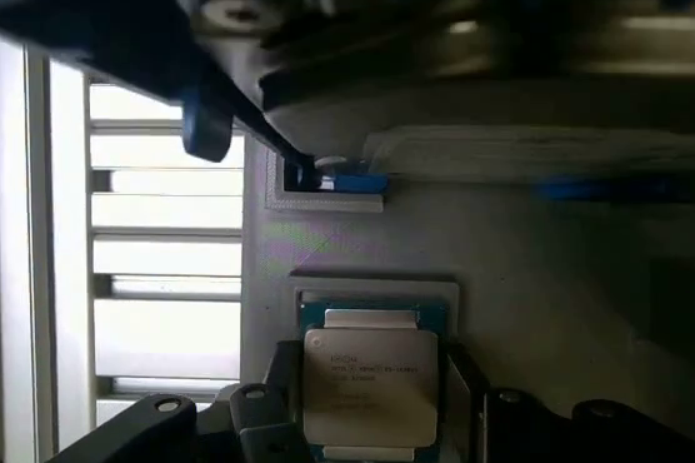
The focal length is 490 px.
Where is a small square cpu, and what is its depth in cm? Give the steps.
Location: (370, 369)
Edge pixels: (370, 310), (370, 459)
Size in the image = 459 − 310 = 149 px
Real size ≈ 4.1 cm
Depth = focal length × real size / size in the image = 490 × 4.1 / 149 = 13.5 cm
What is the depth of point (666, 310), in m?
0.170
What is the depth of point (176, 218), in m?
0.185
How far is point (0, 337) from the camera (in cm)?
18.8
